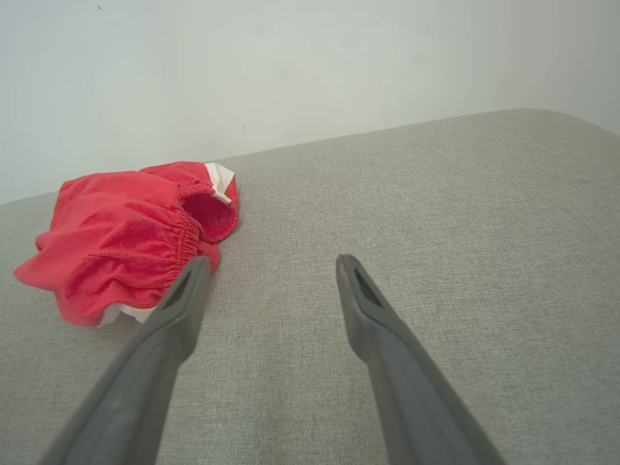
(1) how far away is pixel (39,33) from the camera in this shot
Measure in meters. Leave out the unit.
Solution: 0.547
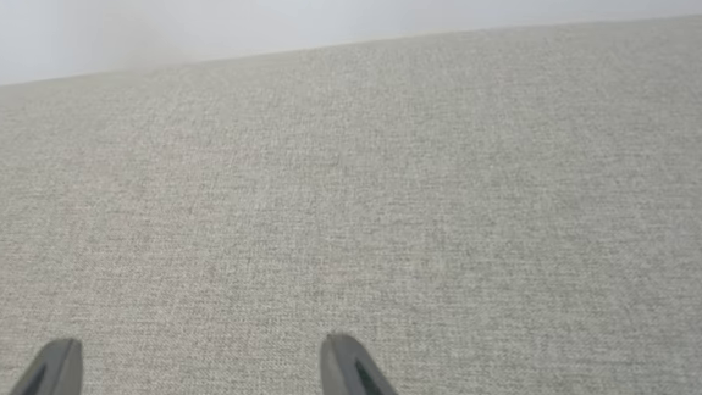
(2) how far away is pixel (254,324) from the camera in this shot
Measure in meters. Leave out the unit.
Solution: 0.181
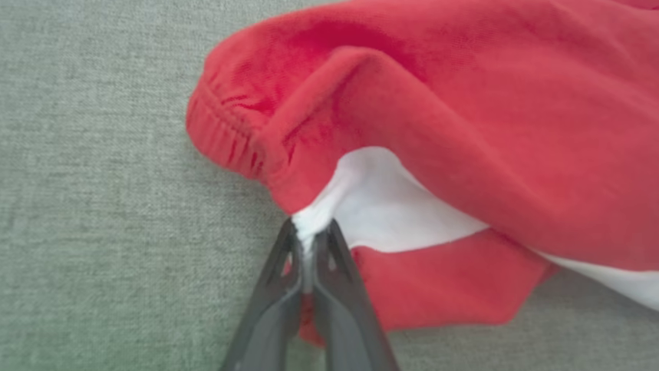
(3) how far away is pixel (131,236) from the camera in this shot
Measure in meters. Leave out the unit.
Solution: 0.101
